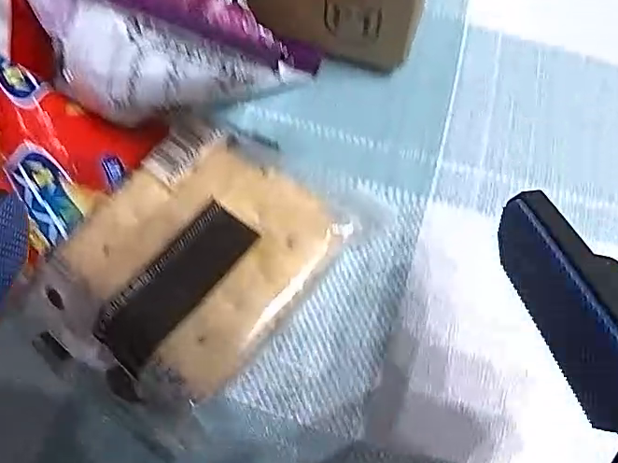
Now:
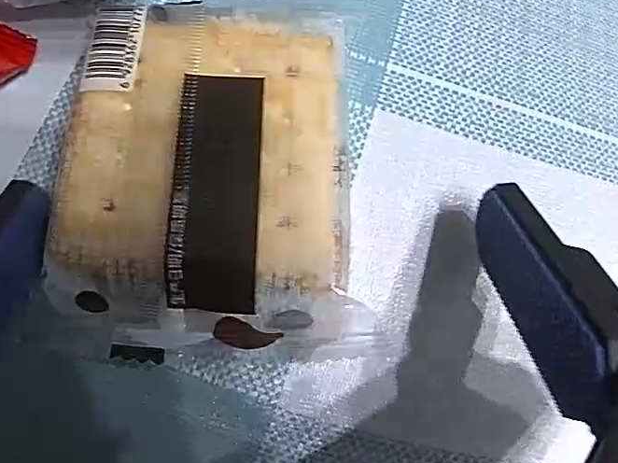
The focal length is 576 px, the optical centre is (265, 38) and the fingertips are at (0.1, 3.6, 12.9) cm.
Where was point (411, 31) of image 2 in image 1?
[456, 130]
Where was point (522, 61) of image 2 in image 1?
[549, 148]
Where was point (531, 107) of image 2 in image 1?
[557, 188]
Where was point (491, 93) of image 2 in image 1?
[523, 178]
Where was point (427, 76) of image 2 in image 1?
[470, 167]
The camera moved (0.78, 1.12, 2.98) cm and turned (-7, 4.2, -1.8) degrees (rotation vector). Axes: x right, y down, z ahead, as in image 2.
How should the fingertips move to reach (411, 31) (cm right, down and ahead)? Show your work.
In image 1: (456, 130)
Lens distortion: too large to triangulate
Depth ≈ 14.7 cm
Right of the camera = (x - centre x) * depth / focal length = (411 - 265) * 14.7 / 576 = 3.7 cm
Down from the camera = (y - centre y) * depth / focal length = (31 - 38) * 14.7 / 576 = -0.2 cm
From the fingertips = (right, down, depth) - fingertips = (3.7, -0.2, 14.7) - (0.1, 3.6, 12.9) = (3.6, -3.8, 1.8) cm
If I closed now, would that point be between the fingertips? no
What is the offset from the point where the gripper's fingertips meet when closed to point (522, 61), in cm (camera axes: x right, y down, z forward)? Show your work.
In image 1: (549, 148)
Lens distortion: too large to triangulate
Depth ≈ 14.4 cm
Right of the camera ≈ 6.9 cm
Down from the camera ≈ 0.6 cm
From the fingertips = (right, down, depth) - fingertips = (6.9, 0.6, 14.4) - (0.1, 3.6, 12.9) = (6.8, -3.0, 1.5) cm
If I closed now, would that point be between the fingertips? no
